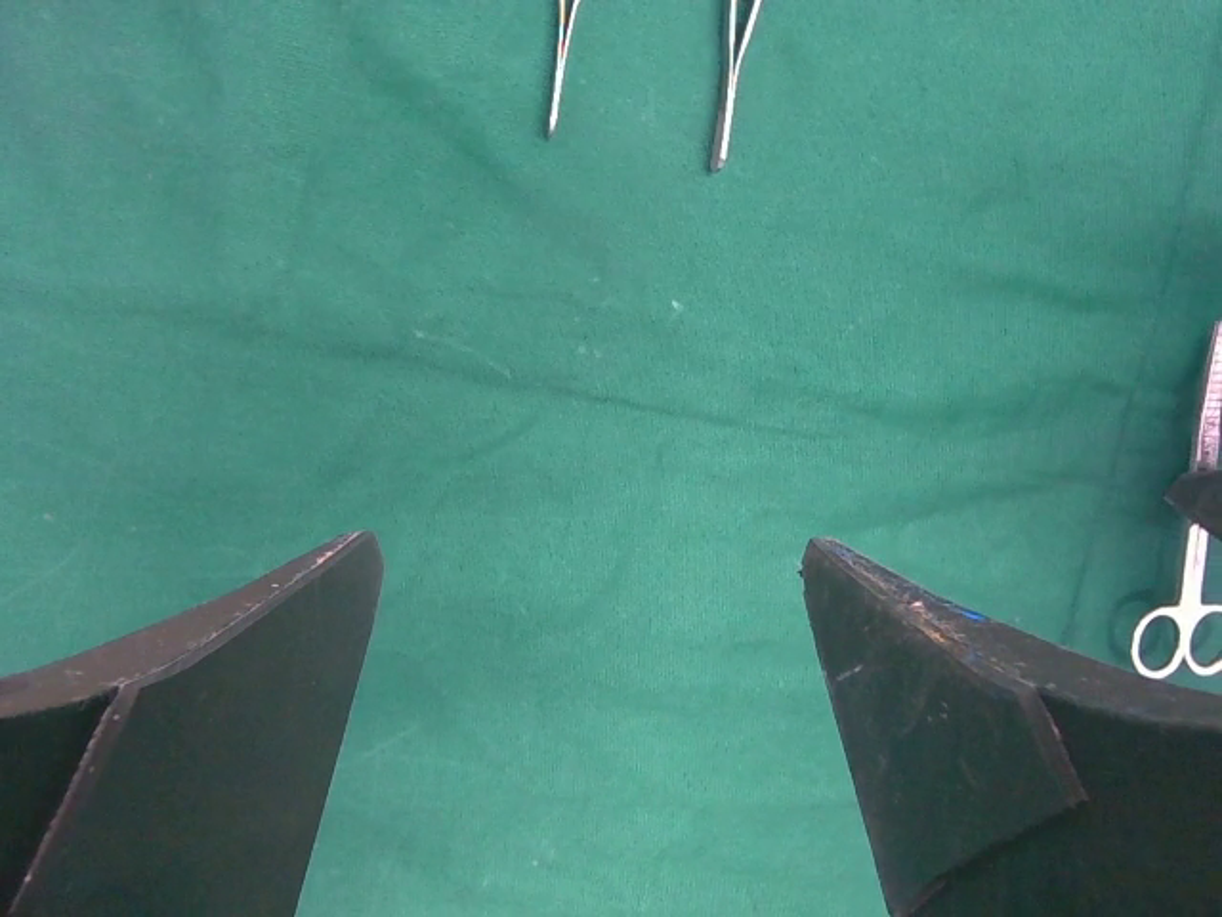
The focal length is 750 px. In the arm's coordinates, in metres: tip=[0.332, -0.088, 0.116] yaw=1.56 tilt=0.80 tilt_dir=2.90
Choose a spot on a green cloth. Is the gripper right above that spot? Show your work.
Green cloth: at (319, 300)
Where the gripper would land: (527, 492)
Offset right in the picture ≈ -0.062 m
Offset up in the picture ≈ 0.059 m
Picture right, in the arm's axes = (cos(yaw), sin(yaw)) = (cos(1.56), sin(1.56)) = (0.011, 1.000)
Picture up, in the arm's axes = (-sin(yaw), cos(yaw)) = (-1.000, 0.011)
Move = offset right × picture right + offset up × picture up = -0.062 × (0.011, 1.000) + 0.059 × (-1.000, 0.011) = (-0.060, -0.061) m
Target = tip + move = (0.332, -0.088) + (-0.060, -0.061) = (0.272, -0.149) m
Distance to move = √((-0.060)² + (-0.061)²) = 0.086 m
Lined up (within 0.02 m)? 0.086 ≥ 0.02, so no
